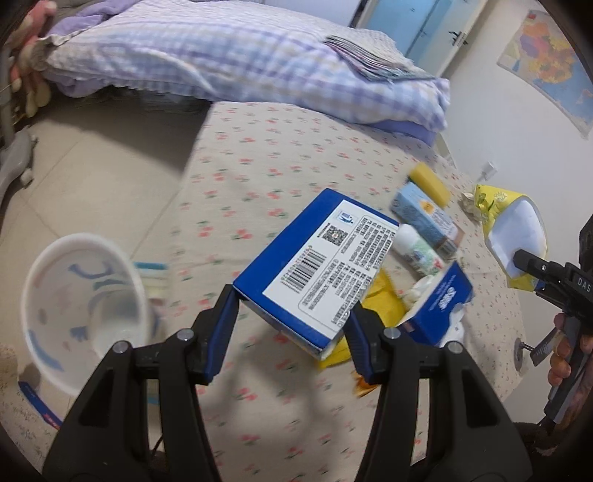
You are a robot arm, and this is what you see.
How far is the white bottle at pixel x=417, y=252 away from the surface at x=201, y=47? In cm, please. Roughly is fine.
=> 59
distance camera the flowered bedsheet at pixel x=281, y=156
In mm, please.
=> 304
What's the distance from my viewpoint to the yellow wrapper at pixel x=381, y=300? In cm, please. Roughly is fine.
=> 22
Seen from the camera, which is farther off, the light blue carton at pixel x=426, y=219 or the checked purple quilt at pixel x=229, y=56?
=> checked purple quilt
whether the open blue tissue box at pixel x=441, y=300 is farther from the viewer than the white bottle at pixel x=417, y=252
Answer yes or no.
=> no
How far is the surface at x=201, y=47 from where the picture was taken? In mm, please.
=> 369
